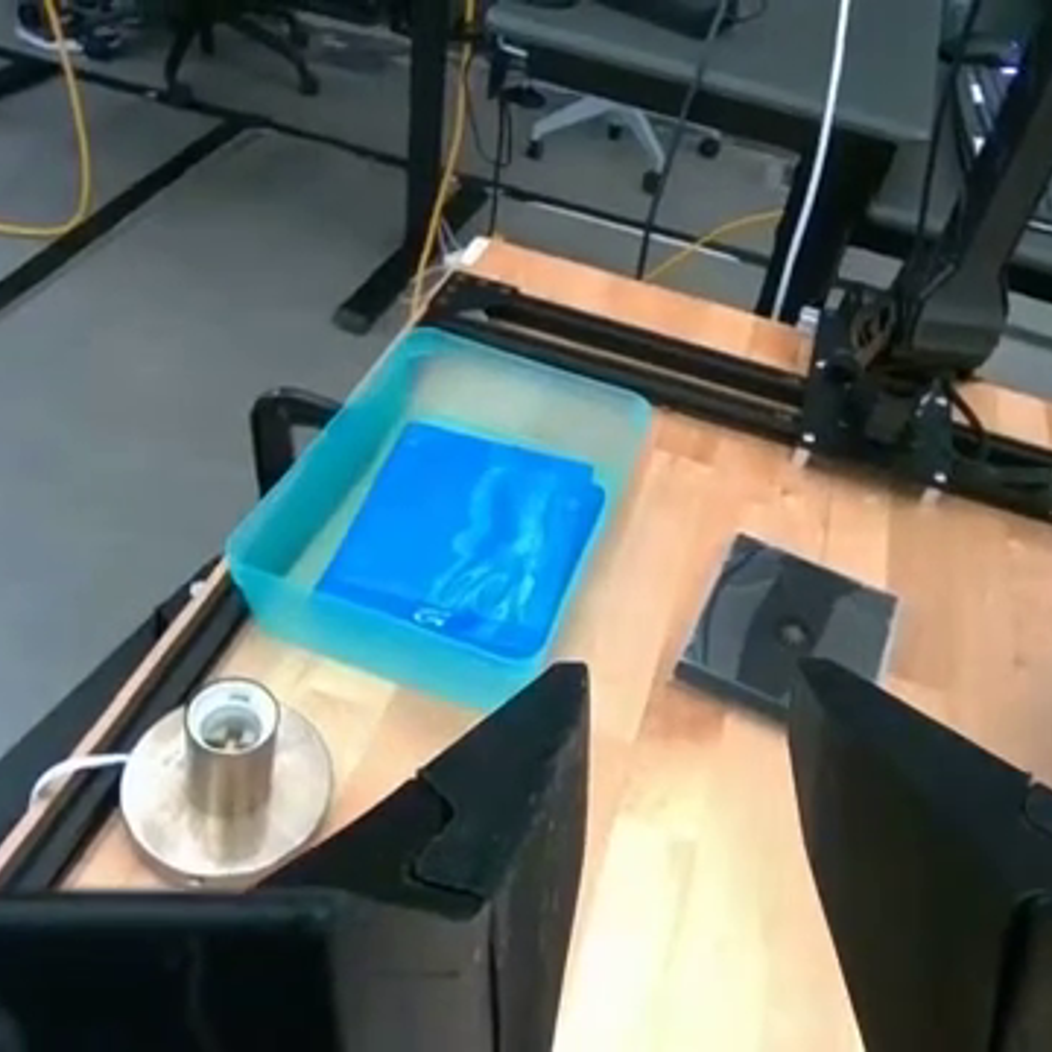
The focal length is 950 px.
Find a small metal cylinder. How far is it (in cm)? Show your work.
Pixel: (232, 717)
Edge pixels: (232, 682), (232, 816)
Span in the image = 816 - 682 = 134 px
Physical span ≈ 6.6 cm
Depth = focal length × physical span / span in the image = 950 × 6.6 / 134 = 46.8 cm
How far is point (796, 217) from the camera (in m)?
0.976
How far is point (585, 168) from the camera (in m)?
2.847
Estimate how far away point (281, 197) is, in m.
2.486
